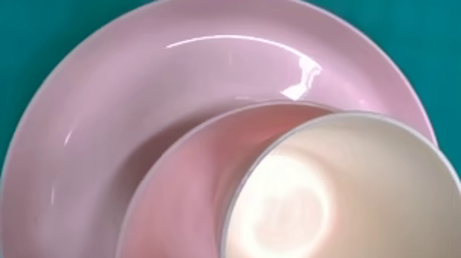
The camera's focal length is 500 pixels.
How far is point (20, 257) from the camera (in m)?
0.195
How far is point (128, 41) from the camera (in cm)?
19.9
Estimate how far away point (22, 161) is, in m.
0.193
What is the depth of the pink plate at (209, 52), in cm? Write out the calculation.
True size ≈ 16.7 cm
Opposite edges: (0, 253), (352, 27)
Size in the image = √((352 − 0)² + (253 − 27)²) = 418 px
Distance = focal length × true size ÷ size in the image = 500 × 16.7 ÷ 418 = 20.0 cm
